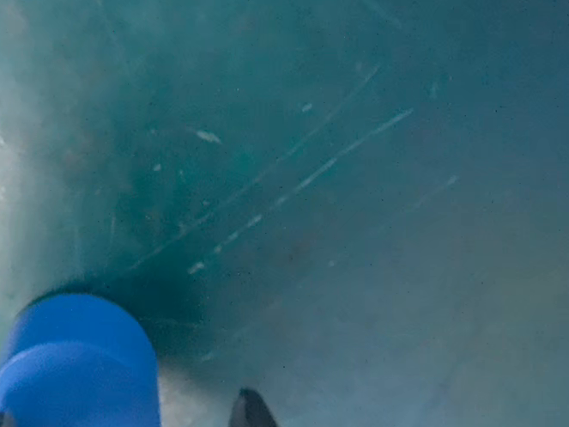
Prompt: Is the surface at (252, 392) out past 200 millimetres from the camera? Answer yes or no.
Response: no

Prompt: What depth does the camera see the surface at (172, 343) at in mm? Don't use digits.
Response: one hundred fourteen millimetres

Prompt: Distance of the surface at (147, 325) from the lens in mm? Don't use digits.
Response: one hundred twelve millimetres

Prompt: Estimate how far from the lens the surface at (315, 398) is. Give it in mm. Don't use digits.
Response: one hundred twenty-six millimetres

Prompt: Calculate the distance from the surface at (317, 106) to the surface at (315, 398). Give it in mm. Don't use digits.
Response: fifty-three millimetres

